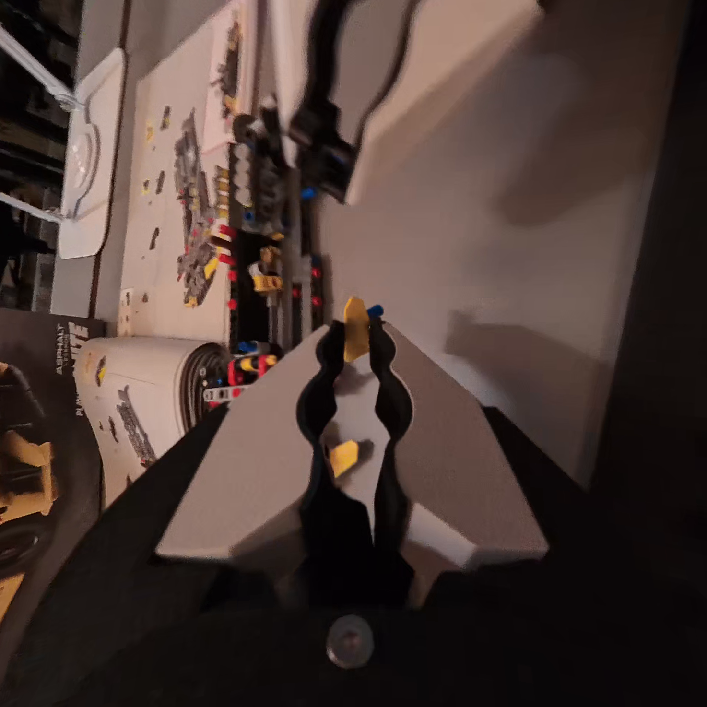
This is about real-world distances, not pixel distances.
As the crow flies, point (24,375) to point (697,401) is 0.472 meters.
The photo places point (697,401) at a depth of 0.100 meters.
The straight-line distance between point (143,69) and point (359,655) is 0.520 meters.
